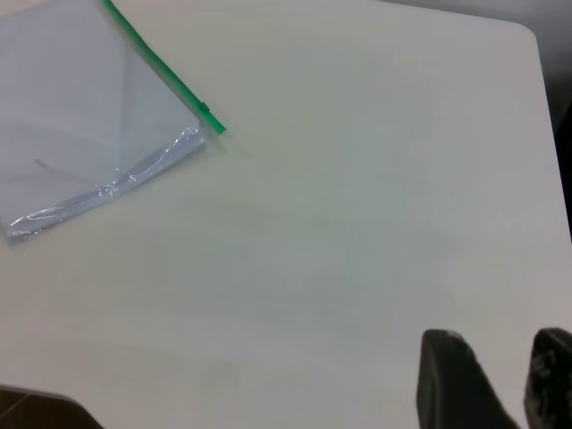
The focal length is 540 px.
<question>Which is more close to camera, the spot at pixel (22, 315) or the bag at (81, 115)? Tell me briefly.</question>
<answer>Should be the spot at pixel (22, 315).</answer>
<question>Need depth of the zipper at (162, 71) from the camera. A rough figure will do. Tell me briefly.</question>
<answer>Depth: 60 cm.</answer>
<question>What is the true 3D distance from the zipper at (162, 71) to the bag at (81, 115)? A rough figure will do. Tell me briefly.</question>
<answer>Straight line: 10 cm.</answer>
